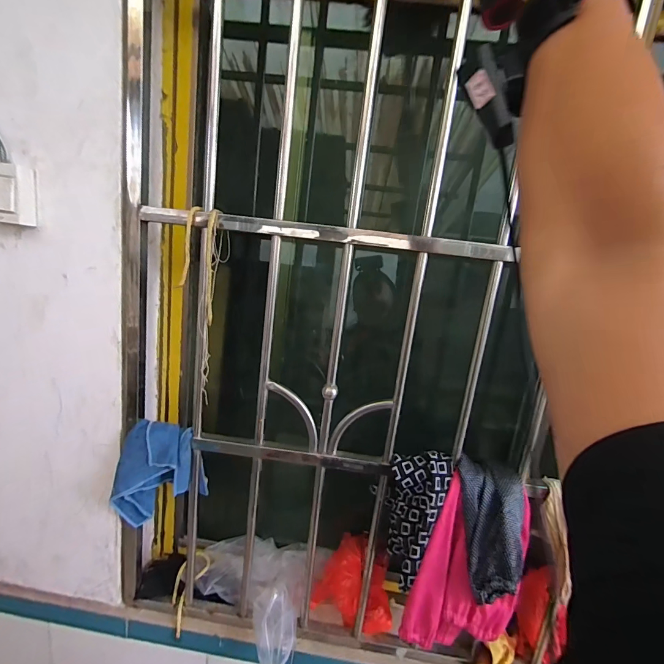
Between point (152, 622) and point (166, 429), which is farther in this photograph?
point (152, 622)

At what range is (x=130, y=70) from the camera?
49.8 cm

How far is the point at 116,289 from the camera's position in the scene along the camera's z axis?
56.1cm

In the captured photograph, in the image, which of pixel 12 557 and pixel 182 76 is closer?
pixel 182 76

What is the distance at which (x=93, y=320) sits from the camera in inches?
23.04

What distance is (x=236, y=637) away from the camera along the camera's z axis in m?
0.682

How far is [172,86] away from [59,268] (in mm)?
363

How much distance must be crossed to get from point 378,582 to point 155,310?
694 mm

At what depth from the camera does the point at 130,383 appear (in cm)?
61.7

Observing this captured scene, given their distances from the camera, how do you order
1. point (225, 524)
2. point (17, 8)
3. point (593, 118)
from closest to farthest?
1. point (593, 118)
2. point (17, 8)
3. point (225, 524)

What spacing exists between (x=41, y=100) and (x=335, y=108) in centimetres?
70.0

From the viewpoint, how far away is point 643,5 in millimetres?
442

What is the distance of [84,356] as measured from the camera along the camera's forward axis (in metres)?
0.606

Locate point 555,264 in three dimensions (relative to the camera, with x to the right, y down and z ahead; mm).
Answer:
(133, -40, 204)

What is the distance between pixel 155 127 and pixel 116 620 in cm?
93.8

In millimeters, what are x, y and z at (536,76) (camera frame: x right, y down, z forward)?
(133, -166, 223)

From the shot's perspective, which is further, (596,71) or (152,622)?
(152,622)

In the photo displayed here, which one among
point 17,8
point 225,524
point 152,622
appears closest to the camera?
point 17,8

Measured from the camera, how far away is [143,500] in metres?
0.628

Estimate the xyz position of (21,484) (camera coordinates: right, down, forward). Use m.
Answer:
(-0.597, 0.293, 0.660)

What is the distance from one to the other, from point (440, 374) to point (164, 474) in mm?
574

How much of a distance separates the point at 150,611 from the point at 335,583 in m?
0.373

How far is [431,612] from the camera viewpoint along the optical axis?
0.531m
